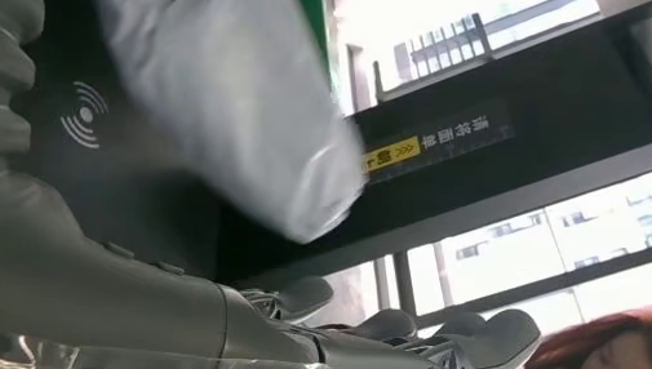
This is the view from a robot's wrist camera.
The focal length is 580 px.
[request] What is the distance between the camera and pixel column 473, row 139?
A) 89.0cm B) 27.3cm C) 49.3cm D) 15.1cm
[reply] C)
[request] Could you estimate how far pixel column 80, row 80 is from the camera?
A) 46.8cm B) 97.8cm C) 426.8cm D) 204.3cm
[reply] A)
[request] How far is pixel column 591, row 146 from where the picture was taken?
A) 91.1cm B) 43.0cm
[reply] B)
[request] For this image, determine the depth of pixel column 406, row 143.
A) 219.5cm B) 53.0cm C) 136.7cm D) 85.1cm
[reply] B)
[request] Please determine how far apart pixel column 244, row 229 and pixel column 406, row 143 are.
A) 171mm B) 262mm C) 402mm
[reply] A)
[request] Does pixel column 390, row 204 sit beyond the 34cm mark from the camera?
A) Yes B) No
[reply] A)
